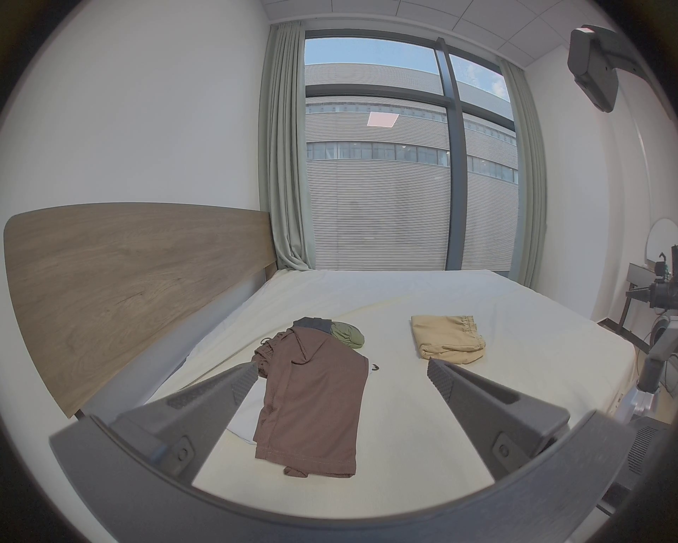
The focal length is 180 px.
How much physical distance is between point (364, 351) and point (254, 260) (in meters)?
0.844

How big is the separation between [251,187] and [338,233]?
776 mm

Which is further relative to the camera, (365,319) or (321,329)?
(365,319)

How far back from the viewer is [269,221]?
129.6 cm

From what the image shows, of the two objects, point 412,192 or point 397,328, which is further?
point 412,192

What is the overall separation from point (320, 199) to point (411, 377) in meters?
1.404

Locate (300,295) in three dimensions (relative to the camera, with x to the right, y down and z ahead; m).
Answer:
(-0.207, 0.122, 0.967)

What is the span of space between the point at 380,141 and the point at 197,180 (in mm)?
1417

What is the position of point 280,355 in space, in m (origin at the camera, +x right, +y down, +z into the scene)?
(-0.154, 0.219, 0.442)

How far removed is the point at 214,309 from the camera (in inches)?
26.59

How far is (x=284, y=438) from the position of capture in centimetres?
25.5

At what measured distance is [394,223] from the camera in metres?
1.540

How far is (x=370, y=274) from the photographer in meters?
1.370

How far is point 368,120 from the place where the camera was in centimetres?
129.7

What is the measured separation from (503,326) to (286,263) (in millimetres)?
1381

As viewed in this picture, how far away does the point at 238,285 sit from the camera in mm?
869

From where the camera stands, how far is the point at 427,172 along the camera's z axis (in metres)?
1.424

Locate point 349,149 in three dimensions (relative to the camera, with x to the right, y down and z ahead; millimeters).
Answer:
(88, -1031, 1370)

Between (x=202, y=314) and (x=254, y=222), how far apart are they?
2.206 ft

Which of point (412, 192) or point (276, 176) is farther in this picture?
point (412, 192)

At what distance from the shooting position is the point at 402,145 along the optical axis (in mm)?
1360

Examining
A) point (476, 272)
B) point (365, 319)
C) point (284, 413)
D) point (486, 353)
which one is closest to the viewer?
point (284, 413)

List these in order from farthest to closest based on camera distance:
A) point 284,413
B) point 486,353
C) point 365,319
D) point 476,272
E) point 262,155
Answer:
point 476,272 > point 262,155 > point 365,319 > point 486,353 > point 284,413
